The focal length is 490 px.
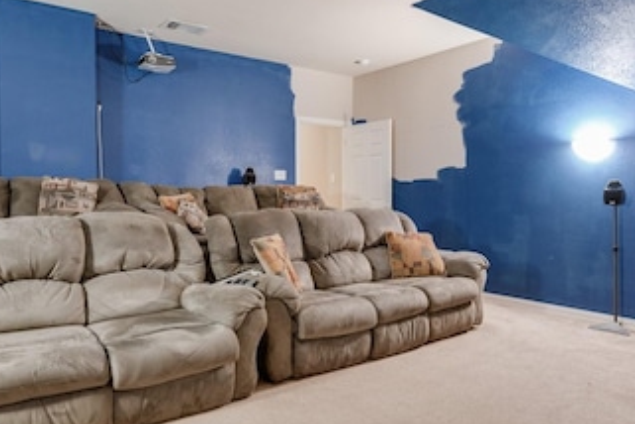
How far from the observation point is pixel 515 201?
498 centimetres

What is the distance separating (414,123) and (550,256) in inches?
84.5

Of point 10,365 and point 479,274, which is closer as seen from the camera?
point 10,365

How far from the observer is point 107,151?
4.84m

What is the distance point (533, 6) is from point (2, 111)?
14.0 ft

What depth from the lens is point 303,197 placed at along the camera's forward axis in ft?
16.9

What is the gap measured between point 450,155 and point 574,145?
4.44 feet

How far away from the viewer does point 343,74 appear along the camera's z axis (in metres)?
6.62

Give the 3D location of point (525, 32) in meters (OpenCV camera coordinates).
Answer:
(1.68, -1.48, 4.07)

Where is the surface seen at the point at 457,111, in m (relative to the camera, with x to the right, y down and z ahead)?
(1.51, -1.12, 5.43)

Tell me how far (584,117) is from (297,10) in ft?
8.80

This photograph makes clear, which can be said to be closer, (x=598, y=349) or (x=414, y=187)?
(x=598, y=349)

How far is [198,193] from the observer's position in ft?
15.8

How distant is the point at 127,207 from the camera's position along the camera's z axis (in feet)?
13.1

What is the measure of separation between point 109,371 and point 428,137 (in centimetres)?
460

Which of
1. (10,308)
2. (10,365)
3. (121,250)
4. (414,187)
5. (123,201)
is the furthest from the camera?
(414,187)

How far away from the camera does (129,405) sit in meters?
2.10

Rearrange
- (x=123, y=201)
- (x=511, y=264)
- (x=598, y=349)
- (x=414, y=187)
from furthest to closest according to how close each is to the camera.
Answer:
(x=414, y=187) > (x=511, y=264) > (x=123, y=201) > (x=598, y=349)

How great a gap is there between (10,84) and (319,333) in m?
3.31

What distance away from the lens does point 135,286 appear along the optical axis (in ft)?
8.59

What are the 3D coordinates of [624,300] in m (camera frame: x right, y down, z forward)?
(2.50, 0.70, 4.24)

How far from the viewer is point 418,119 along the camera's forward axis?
19.3 feet

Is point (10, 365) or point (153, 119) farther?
point (153, 119)
